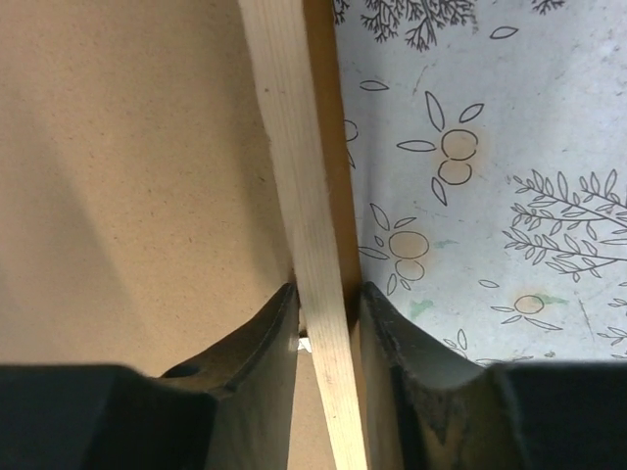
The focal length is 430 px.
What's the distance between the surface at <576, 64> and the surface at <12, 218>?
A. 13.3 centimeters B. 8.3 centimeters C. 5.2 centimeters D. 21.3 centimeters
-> D
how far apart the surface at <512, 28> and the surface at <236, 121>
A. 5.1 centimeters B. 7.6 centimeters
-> B
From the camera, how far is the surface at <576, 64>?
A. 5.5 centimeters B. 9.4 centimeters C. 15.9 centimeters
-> B
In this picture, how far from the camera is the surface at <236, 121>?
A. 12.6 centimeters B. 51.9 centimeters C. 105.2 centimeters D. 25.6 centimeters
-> A
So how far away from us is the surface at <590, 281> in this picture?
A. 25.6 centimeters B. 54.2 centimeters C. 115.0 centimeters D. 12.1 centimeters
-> D
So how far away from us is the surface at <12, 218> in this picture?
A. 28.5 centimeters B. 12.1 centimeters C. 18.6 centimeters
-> C
